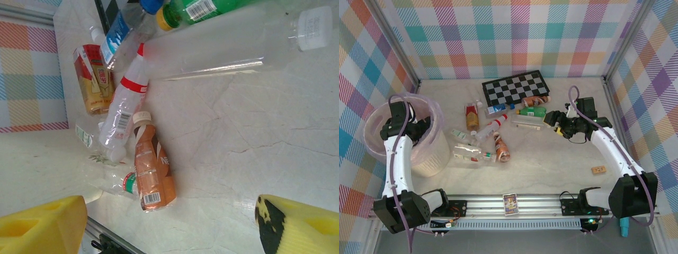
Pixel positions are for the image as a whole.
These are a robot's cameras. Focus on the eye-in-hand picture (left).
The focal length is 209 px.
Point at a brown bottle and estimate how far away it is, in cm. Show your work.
Location: (152, 169)
Endpoints: (139, 112), (160, 207)
Apparent size = sqrt((160 - 139)**2 + (207 - 112)**2) = 97 px
True size ~ 16.1 cm
Distance = focal length * true size / apparent size = 209 * 16.1 / 97 = 34.7 cm
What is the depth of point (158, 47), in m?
0.266
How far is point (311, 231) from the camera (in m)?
0.061
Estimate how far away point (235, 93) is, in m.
0.255
